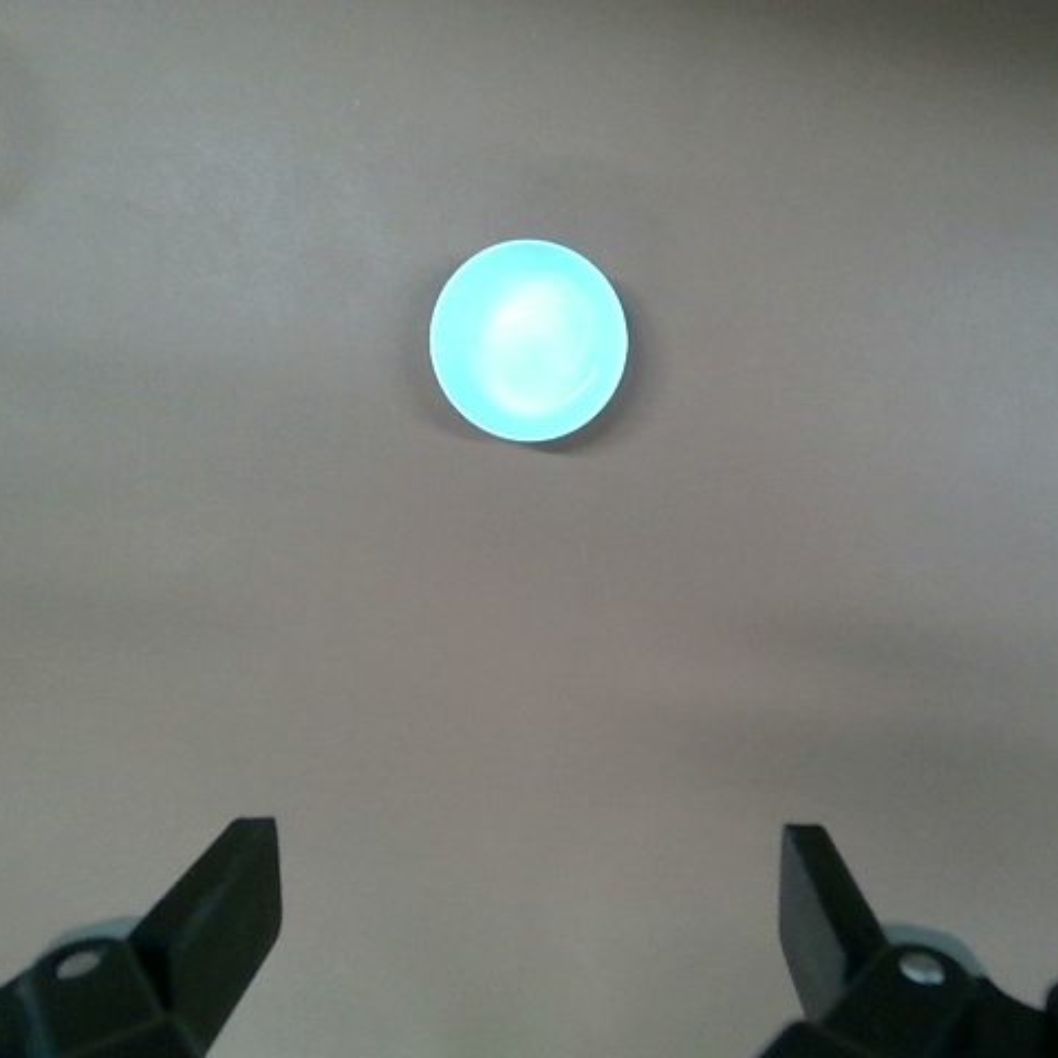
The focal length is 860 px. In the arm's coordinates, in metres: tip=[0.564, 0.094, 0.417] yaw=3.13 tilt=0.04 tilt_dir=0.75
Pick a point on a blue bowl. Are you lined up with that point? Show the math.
Blue bowl: pixel (527, 340)
Spot straight below the gripper: (587, 535)
Offset right in the picture: about -0.036 m
Offset up in the picture: about 0.128 m
Picture right, in the arm's axes = (cos(yaw), sin(yaw)) = (cos(3.13), sin(3.13)) = (-1.000, 0.012)
Picture up, in the arm's axes = (-sin(yaw), cos(yaw)) = (-0.012, -1.000)
Move = offset right * picture right + offset up * picture up = -0.036 * (-1.000, 0.012) + 0.128 * (-0.012, -1.000) = (0.034, -0.128) m
Goal = tip + move = (0.564, 0.094) + (0.034, -0.128) = (0.598, -0.034) m
Distance to move = sqrt(0.034^2 + (-0.128)^2) = 0.132 m
Lined up (within 0.02 m)? 0.132 >= 0.02, so no
